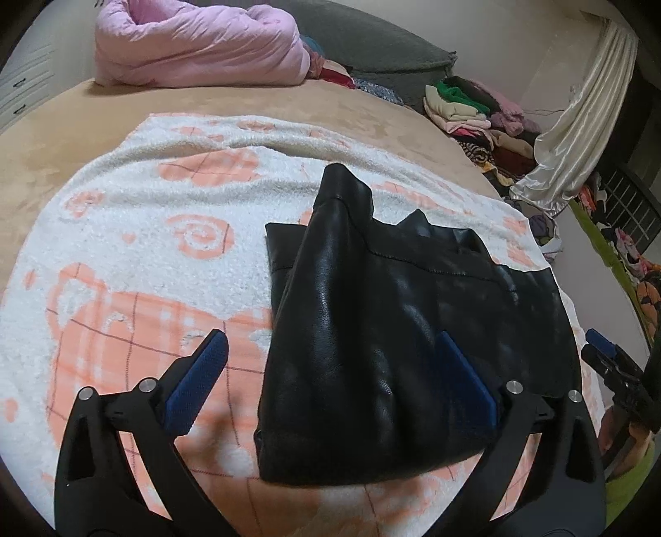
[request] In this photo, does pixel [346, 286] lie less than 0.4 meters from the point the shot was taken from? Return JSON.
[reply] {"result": true}
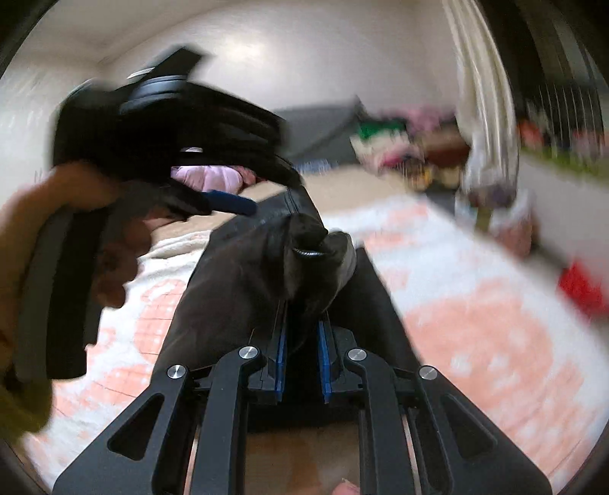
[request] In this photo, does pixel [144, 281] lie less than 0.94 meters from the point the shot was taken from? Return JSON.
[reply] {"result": true}
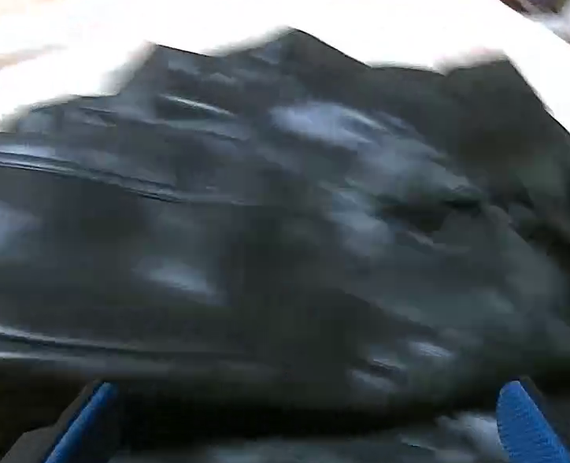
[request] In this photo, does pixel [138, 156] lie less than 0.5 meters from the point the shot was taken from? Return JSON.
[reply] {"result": true}
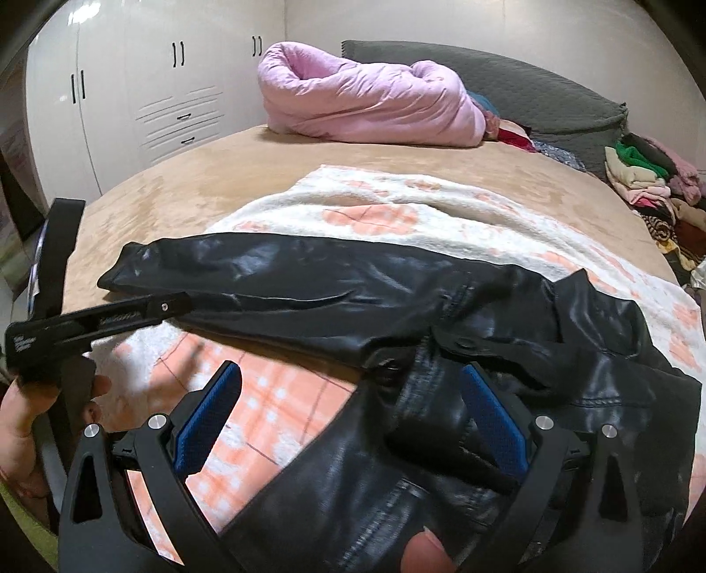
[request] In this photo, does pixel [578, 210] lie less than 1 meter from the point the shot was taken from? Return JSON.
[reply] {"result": true}
